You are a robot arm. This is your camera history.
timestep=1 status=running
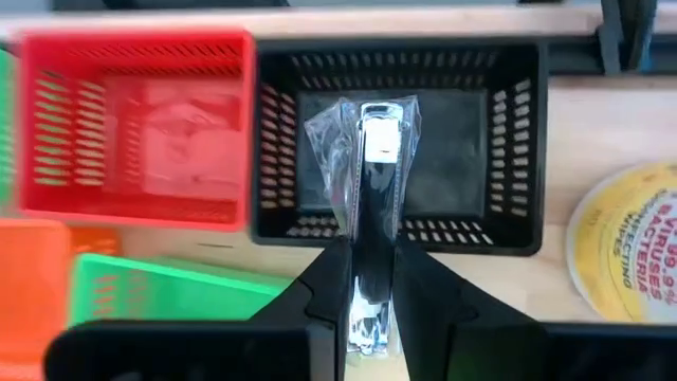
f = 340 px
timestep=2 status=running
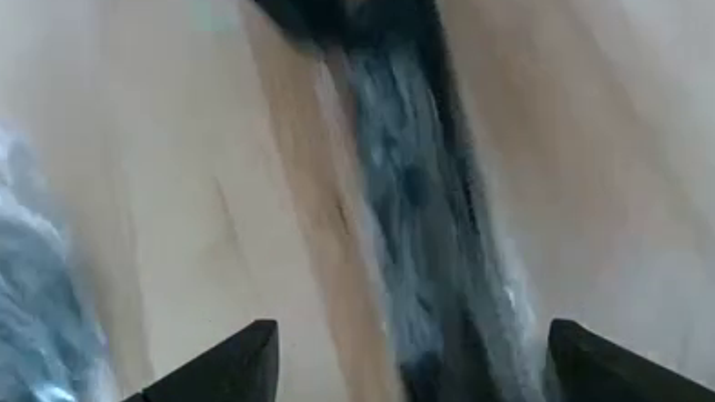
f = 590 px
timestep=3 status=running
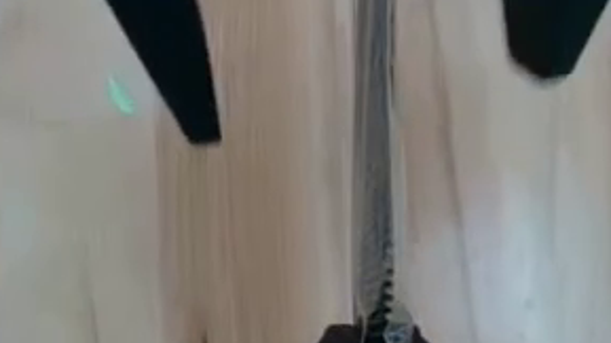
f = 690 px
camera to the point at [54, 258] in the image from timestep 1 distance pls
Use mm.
271 millimeters

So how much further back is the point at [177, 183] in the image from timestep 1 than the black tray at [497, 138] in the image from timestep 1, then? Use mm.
41 millimeters

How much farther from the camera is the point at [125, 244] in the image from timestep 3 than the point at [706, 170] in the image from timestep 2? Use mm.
54 millimeters

